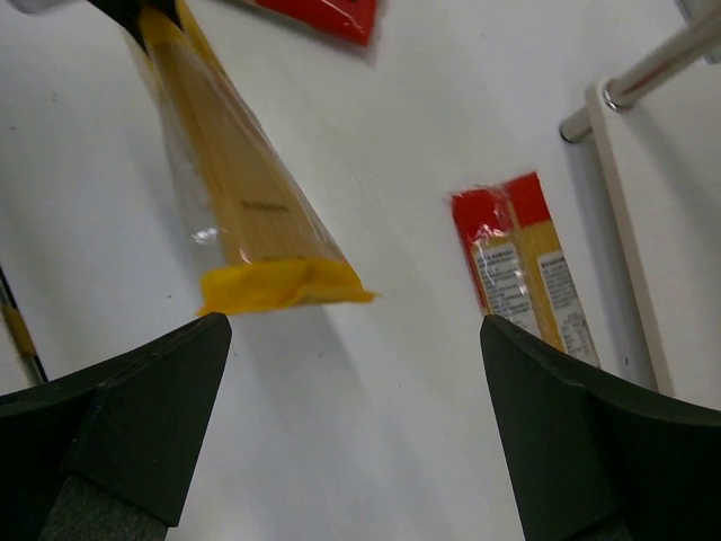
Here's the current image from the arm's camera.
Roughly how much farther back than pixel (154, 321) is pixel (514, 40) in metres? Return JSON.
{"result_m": 0.086}
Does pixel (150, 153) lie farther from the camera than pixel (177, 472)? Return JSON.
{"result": true}
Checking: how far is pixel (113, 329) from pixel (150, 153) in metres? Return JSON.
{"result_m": 0.148}
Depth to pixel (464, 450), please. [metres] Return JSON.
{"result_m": 0.376}
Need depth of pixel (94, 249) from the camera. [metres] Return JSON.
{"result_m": 0.352}
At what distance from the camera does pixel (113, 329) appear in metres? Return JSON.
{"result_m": 0.346}
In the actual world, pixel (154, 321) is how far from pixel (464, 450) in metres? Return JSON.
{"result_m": 0.278}
